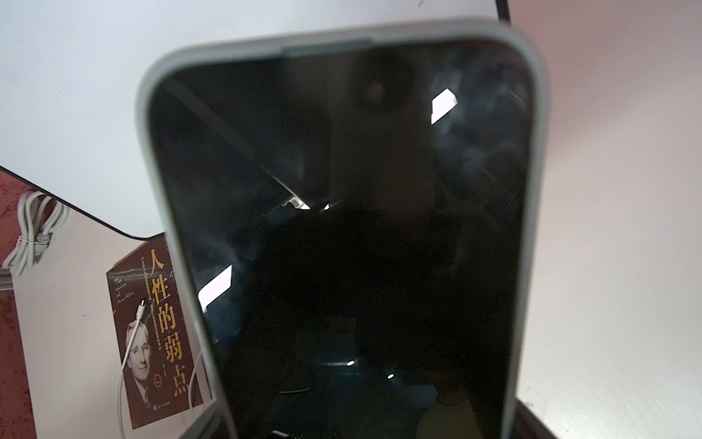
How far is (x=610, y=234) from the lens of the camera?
9.17 inches

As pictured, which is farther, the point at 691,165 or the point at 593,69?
the point at 593,69

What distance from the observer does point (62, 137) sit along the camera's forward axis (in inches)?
10.80

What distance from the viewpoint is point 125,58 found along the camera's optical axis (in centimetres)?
21.6

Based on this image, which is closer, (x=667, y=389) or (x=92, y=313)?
(x=667, y=389)

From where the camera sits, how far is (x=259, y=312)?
7.8cm

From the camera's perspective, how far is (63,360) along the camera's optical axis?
1.876 ft

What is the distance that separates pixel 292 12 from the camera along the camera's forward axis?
0.611 feet

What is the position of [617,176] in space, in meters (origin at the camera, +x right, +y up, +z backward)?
(0.190, 0.028, -0.234)

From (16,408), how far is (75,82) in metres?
0.740

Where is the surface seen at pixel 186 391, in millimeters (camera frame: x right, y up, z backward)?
(-198, -194, -405)

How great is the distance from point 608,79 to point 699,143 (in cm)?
6.9

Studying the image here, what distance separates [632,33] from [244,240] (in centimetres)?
30.6

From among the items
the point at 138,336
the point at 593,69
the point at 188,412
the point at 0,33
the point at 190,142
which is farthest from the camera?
the point at 138,336

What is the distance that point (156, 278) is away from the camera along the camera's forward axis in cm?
44.7

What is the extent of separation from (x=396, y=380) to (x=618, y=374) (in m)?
0.235

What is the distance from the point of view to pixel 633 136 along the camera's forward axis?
232mm

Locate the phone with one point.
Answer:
(345,246)
